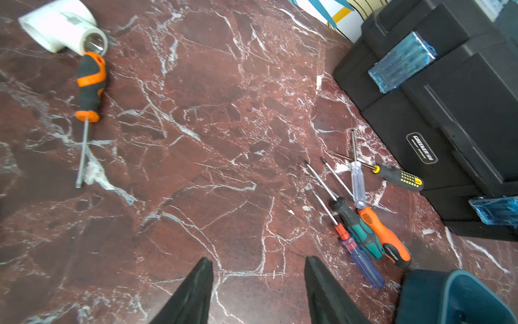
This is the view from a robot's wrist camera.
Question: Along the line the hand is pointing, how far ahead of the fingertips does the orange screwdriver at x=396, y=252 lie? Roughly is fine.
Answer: Something like 5 inches.

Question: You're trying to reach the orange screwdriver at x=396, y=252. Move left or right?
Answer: The answer is right.

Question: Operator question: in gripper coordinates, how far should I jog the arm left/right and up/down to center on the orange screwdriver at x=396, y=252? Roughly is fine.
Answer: Move the gripper 8 inches to the right and 6 inches down.

